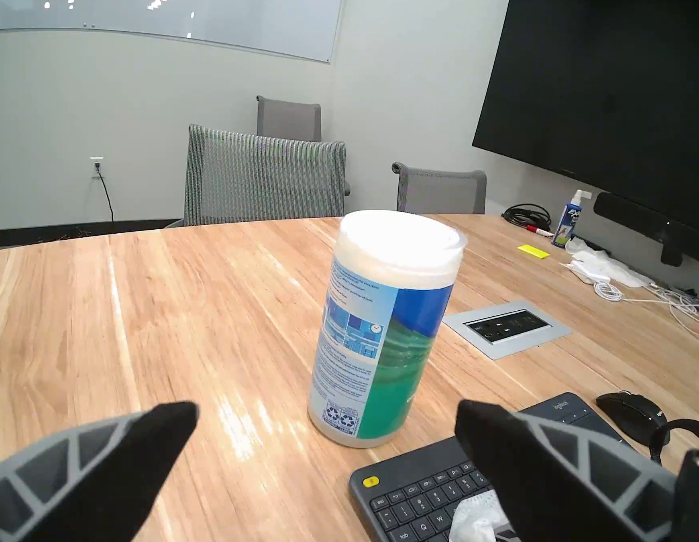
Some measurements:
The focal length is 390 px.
From the camera, how far is the spot at (208, 516)?
(1) 0.28 metres
(2) 0.47 metres
1
What's the camera depth reading for the spot at (352, 71)?
(1) 0.93 metres
(2) 1.50 metres
(3) 2.43 metres
3
Give me the depth of the spot at (597, 513).
(1) 0.12 metres
(2) 0.06 metres
2
Work out how far the spot at (192, 368) is from the spot at (386, 47).
(1) 4.59 metres
(2) 1.09 metres
(3) 2.24 metres
(4) 0.53 metres
3
Need the camera-distance difference: the spot at (33, 150) minus the spot at (192, 368).
(1) 3.12 metres
(2) 1.47 metres
2
What distance is the spot at (386, 47) from the camera at?
(1) 14.09 metres
(2) 7.54 metres
(3) 4.04 metres
(4) 2.16 metres
4
Checking: how far is the spot at (33, 58) from my camera right now?
(1) 0.81 metres
(2) 0.38 metres
(3) 1.72 metres
3
